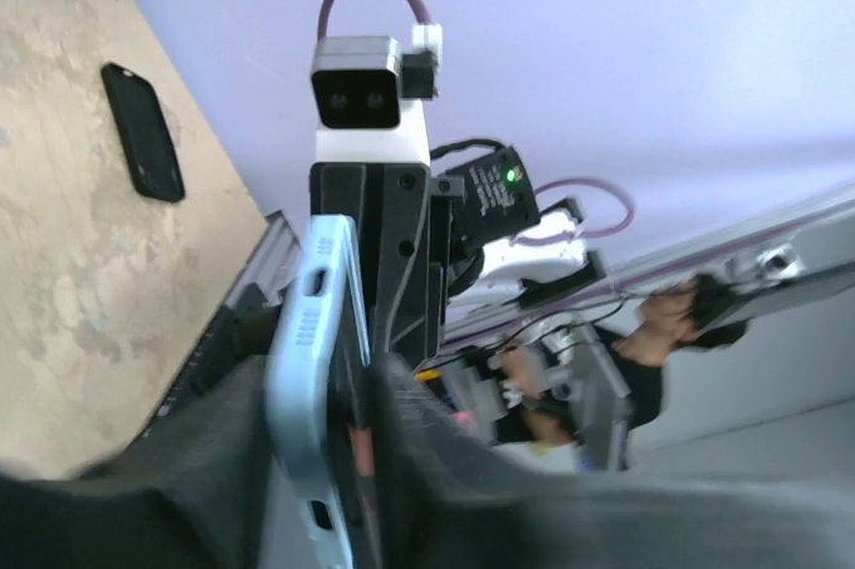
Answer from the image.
(1) Does the direction the gripper faces take it within 4.6 centimeters of the light blue phone case at <325, 287>?
Solution: Yes.
(2) Depth reading at the light blue phone case at <325, 287>?
Solution: About 12.7 centimeters.
